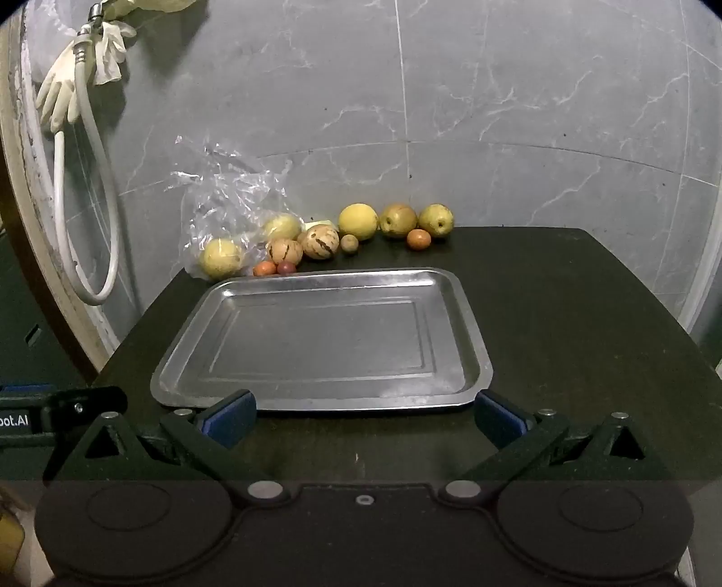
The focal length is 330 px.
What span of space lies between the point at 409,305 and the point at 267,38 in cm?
43.3

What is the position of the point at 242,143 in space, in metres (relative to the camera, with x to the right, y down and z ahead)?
(-0.186, -0.263, 0.455)

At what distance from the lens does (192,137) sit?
0.442 m

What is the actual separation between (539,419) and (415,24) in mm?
502

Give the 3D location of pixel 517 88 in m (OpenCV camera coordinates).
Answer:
(0.230, -0.330, 0.378)

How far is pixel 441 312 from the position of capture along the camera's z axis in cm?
33.1

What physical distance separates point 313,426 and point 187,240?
34.8cm

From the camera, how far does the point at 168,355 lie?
298 mm

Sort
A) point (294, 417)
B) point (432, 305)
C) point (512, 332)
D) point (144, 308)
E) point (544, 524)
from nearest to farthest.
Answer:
point (544, 524) < point (294, 417) < point (512, 332) < point (432, 305) < point (144, 308)

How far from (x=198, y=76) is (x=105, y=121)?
21.4 centimetres

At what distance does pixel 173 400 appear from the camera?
25.1cm

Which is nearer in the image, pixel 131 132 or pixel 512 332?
pixel 512 332

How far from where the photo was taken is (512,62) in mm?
354

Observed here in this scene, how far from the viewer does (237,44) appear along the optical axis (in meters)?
0.357

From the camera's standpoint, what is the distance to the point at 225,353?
12.18 inches

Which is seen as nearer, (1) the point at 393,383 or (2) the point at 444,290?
(1) the point at 393,383

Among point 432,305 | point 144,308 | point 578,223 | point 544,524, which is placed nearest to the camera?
point 544,524

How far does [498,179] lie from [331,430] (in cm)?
45.1

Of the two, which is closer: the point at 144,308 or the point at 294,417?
the point at 294,417

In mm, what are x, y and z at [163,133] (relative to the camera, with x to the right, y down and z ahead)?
(-333, -297, 433)

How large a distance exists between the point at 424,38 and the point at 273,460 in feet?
1.730

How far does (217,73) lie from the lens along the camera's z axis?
38.2 cm

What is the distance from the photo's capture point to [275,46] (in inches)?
14.30
